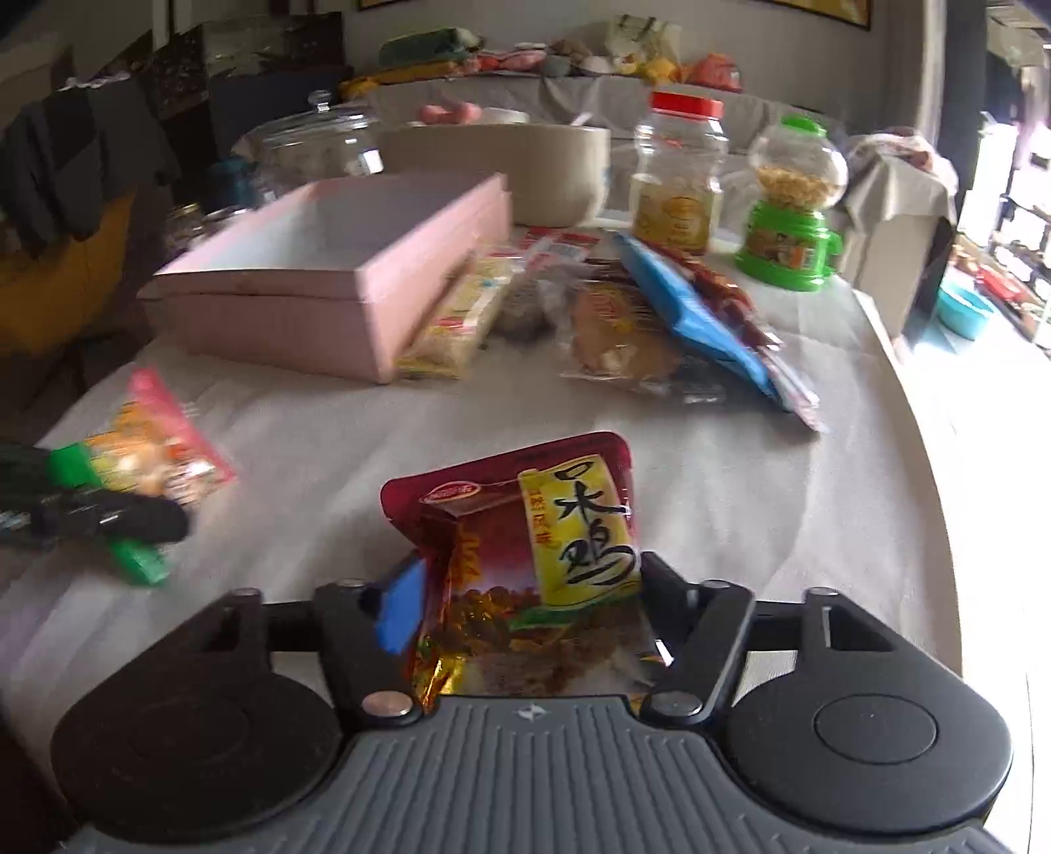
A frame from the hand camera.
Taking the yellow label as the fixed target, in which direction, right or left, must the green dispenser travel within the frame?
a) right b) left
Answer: b
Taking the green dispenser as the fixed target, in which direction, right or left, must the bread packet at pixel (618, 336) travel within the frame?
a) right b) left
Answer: a
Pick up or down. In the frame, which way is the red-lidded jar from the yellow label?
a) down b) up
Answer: b
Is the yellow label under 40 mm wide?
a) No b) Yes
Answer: b
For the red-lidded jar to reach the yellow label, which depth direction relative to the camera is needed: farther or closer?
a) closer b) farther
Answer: a
